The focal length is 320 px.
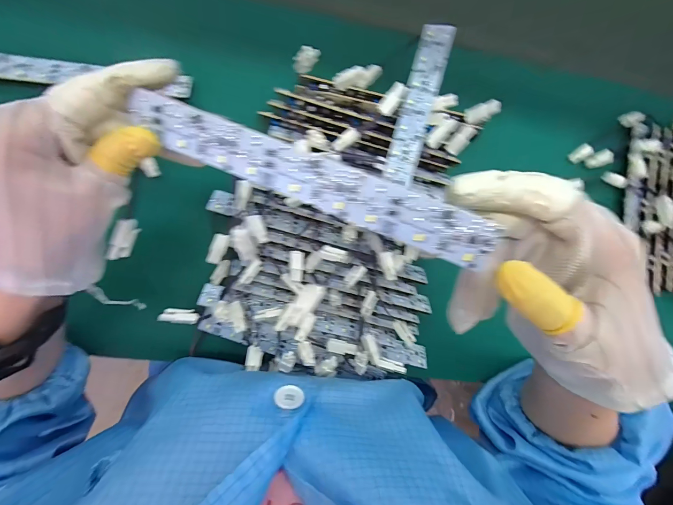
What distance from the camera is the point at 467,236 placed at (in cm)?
14.3

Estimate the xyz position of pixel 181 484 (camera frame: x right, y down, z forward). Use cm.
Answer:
(-8.1, 12.2, 16.9)

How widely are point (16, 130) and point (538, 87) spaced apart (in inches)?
21.19

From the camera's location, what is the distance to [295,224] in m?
0.32

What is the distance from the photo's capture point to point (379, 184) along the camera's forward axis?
0.15m

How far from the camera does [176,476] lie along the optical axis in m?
0.17

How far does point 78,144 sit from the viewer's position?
161mm

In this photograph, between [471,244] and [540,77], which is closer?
[471,244]

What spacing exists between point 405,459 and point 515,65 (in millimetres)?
519

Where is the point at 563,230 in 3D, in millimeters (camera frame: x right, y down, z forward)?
(102, -10, 145)

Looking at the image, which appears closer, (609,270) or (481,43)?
(609,270)

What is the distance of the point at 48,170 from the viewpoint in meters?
0.16

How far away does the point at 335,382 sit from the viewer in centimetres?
24.5

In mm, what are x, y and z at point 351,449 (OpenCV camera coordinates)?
(9, 114, 186)

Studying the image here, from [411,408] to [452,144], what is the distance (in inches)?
8.74

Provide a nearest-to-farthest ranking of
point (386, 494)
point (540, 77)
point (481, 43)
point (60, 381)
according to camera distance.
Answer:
point (386, 494) → point (60, 381) → point (540, 77) → point (481, 43)

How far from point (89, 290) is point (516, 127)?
527 mm

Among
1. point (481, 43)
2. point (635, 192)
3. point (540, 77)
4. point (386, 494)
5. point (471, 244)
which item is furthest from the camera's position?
point (481, 43)

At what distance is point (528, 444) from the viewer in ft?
0.92

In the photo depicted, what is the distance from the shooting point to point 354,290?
317mm

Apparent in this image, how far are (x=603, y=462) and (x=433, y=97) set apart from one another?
32.4 centimetres

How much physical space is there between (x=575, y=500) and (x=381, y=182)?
0.31 meters
